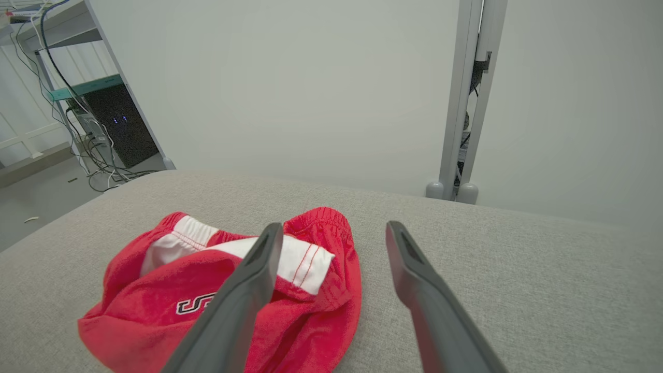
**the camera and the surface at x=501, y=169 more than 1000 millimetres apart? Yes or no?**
no

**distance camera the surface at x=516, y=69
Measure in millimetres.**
430 millimetres

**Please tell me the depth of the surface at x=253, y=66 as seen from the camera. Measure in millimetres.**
621 millimetres

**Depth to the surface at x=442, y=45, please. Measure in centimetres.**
45.3 centimetres

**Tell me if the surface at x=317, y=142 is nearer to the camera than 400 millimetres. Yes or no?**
no

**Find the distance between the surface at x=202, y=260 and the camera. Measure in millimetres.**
152 millimetres

